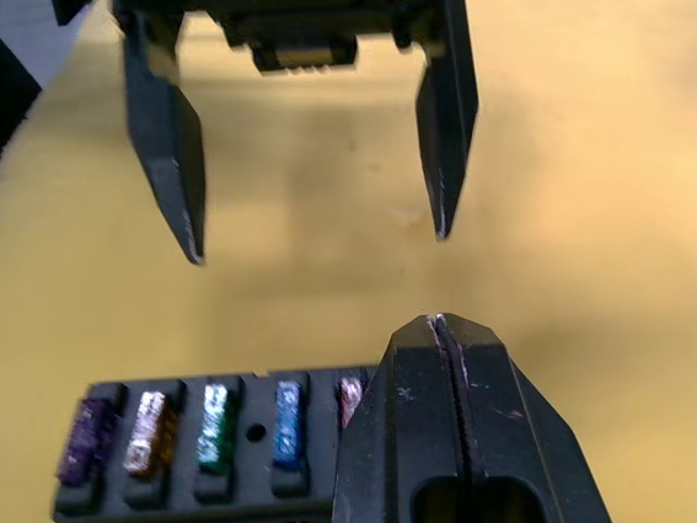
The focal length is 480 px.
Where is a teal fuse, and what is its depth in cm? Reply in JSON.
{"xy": [216, 437], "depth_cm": 11.2}
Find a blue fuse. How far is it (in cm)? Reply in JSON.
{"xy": [288, 443], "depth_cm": 11.2}
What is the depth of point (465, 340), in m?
0.079
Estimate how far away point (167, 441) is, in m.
0.115
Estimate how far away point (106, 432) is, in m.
0.118
